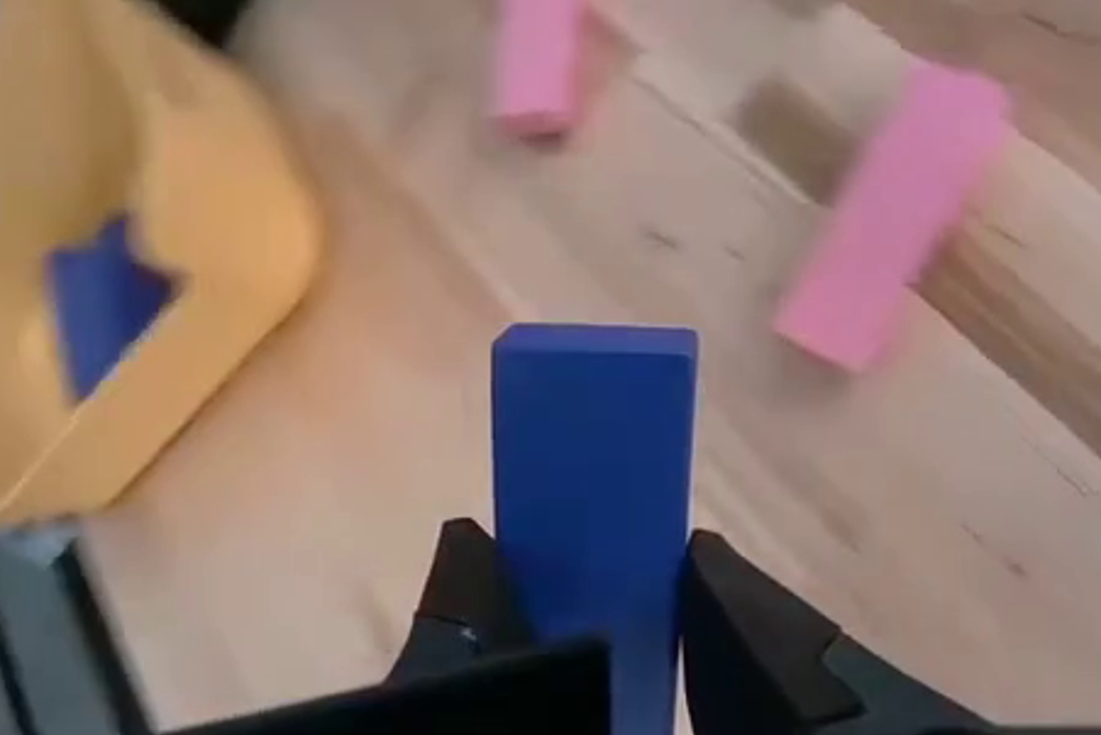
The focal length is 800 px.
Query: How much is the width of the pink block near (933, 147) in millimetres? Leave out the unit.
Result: 28
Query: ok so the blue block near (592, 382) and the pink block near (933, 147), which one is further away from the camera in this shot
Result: pink block
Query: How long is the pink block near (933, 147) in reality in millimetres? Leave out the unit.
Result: 78
